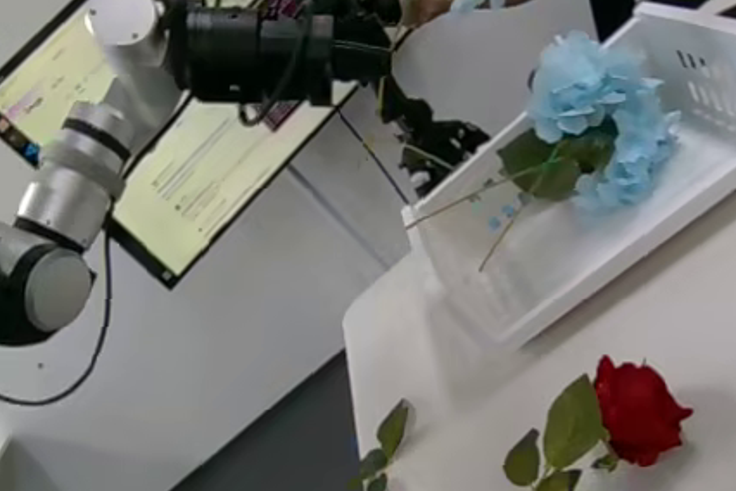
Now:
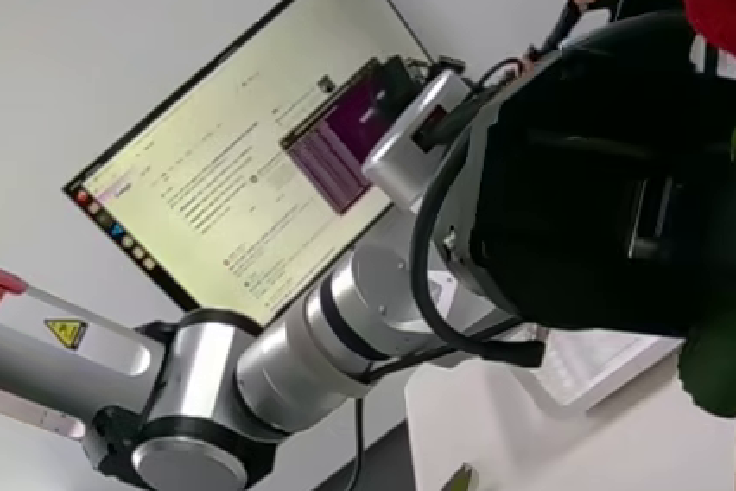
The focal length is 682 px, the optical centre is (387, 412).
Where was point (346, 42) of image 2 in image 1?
out of view
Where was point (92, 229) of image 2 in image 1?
[5, 147]
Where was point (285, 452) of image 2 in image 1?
[230, 379]
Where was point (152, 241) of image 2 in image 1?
hidden
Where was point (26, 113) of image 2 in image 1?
out of view
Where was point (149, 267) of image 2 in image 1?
hidden
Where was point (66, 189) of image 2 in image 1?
out of view
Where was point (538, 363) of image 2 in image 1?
moved
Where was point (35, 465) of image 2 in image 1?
out of view
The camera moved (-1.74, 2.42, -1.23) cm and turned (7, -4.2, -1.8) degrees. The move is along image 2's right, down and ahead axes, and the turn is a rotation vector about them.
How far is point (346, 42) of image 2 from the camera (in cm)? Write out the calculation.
In image 1: out of view, so can't triangulate
Depth ≈ 205.9 cm
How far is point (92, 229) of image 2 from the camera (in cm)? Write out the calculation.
In image 1: (5, 147)
Lens distortion: small
Corrected for the turn = (5, 147) rotated by (-7, 4.2, 1.8) degrees = (88, 236)
Shift in y = 236 - 229 = 7 px, too small to triangulate
Depth ≈ 242.6 cm
